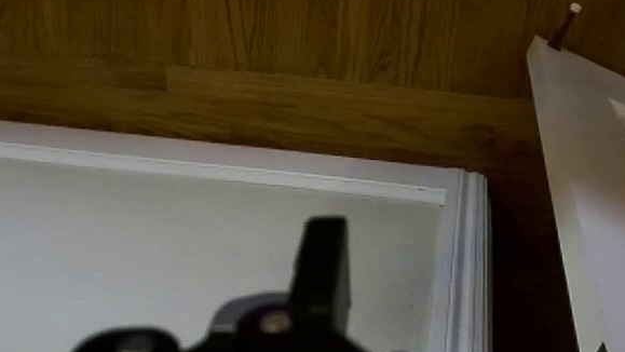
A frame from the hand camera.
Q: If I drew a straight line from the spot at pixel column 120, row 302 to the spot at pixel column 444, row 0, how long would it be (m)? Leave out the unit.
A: 0.76
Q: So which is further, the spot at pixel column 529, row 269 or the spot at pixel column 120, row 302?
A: spot at pixel column 529, row 269
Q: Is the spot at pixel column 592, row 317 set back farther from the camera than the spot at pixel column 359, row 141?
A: No.
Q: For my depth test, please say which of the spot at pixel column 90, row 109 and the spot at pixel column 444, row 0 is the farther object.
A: spot at pixel column 90, row 109
